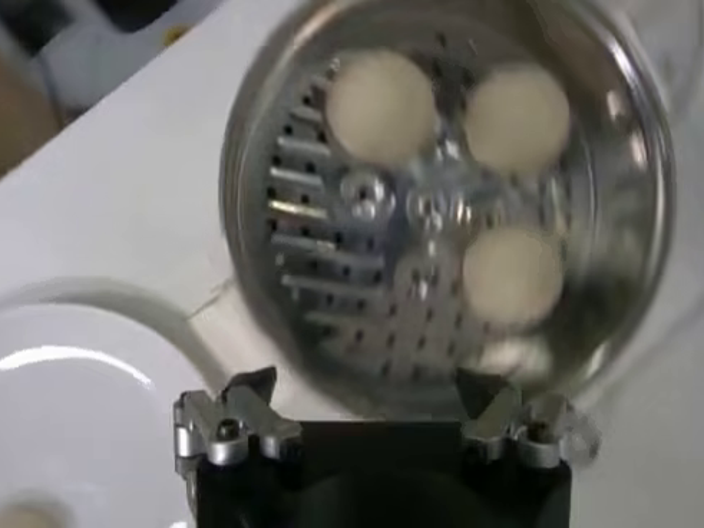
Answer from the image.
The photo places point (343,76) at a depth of 31.7 cm.
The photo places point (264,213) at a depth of 33.2 cm.
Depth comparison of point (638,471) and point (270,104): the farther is point (638,471).
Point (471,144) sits 34.8 cm from the camera.
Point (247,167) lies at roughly 32.6 cm from the camera.
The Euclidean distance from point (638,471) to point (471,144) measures 47.9 cm.
